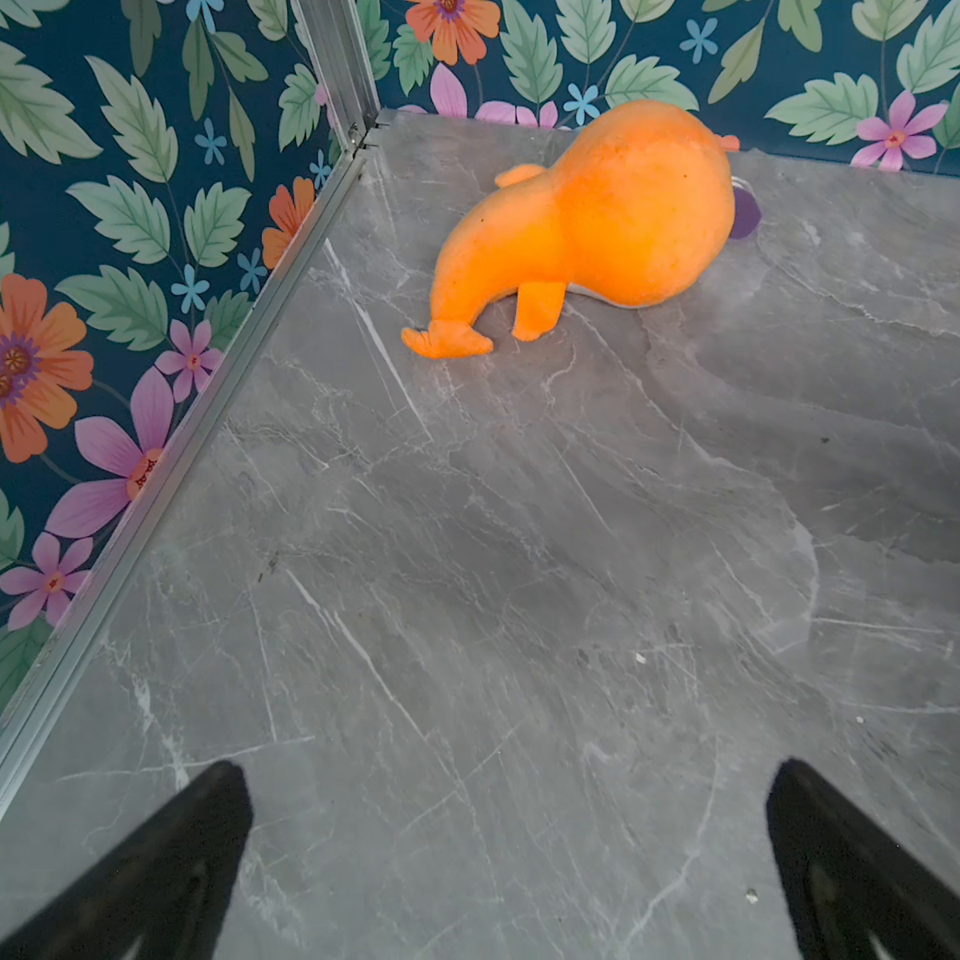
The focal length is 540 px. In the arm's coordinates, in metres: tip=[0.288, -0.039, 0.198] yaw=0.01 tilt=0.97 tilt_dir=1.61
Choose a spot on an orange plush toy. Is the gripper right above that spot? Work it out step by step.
Orange plush toy: at (614, 225)
Spot straight below the gripper: (534, 795)
Error right in the image ≈ 0.053 m
Error up in the image ≈ 0.276 m
Image right, in the arm's axes = (cos(yaw), sin(yaw)) = (cos(0.01), sin(0.01)) = (1.000, 0.010)
Image up, in the arm's axes = (-sin(yaw), cos(yaw)) = (-0.010, 1.000)
Move = error right · image right + error up · image up = 0.053 · (1.000, 0.010) + 0.276 · (-0.010, 1.000) = (0.050, 0.277) m
Target = tip + move = (0.288, -0.039) + (0.050, 0.277) = (0.338, 0.238) m
Distance to move = √(0.050² + 0.277²) = 0.281 m
Lined up (within 0.02 m)? 0.281 ≥ 0.02, so no
